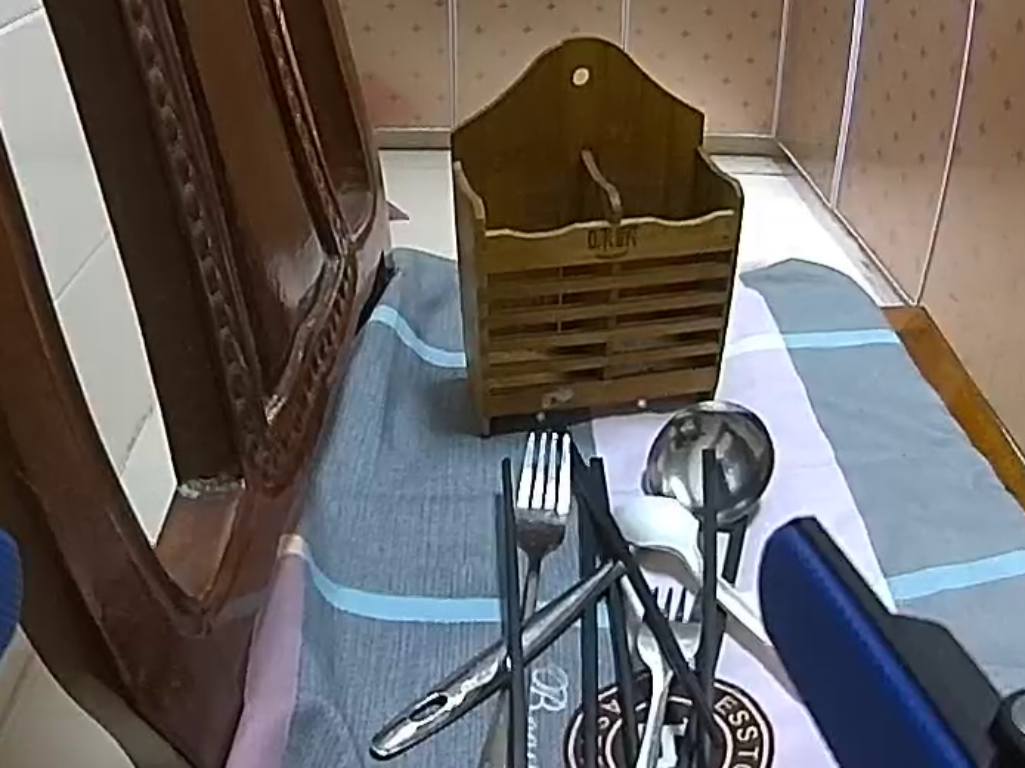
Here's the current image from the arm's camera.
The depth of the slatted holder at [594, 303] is 42.6 cm.
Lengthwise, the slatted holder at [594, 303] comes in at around 19.4 cm.
